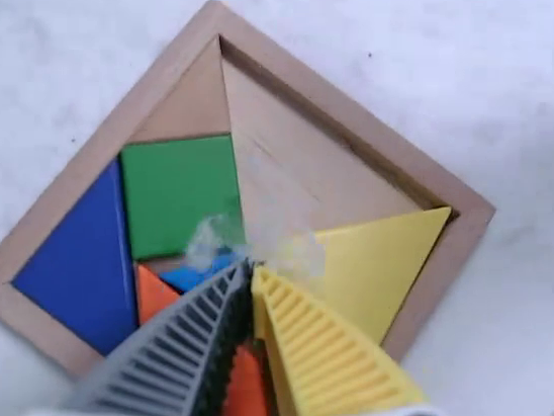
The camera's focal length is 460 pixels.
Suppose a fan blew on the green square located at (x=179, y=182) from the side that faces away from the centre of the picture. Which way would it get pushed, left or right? right
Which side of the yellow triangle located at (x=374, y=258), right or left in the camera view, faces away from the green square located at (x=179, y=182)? right
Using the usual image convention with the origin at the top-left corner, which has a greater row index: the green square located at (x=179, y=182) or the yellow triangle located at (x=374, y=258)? the yellow triangle
